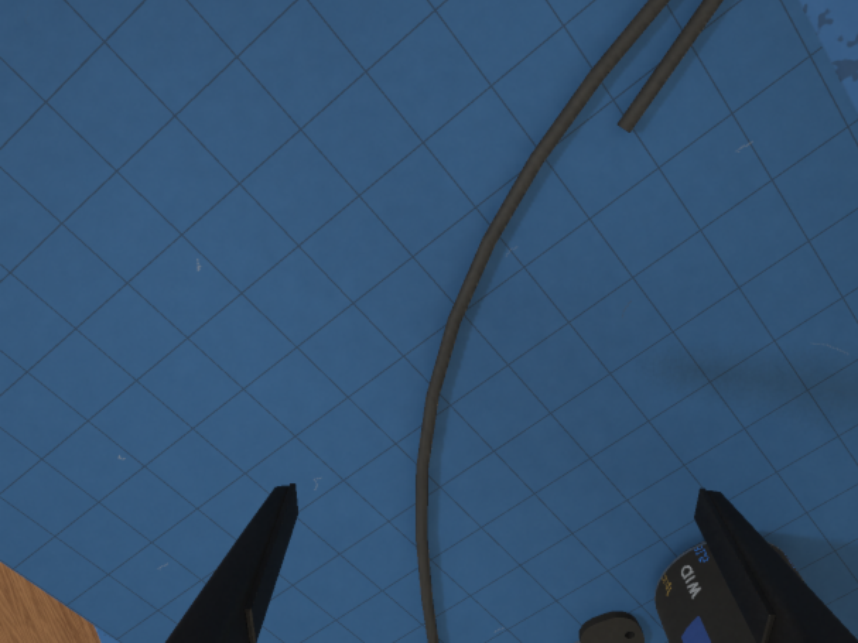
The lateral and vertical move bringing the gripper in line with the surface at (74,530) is 14.4 cm left and 7.7 cm down.
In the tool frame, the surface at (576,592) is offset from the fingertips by 3.9 cm right, 11.2 cm down and 8.4 cm forward.
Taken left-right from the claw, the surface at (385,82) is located 2.7 cm left.
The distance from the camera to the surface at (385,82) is 17.4 cm.
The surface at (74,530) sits 23.1 cm from the camera.
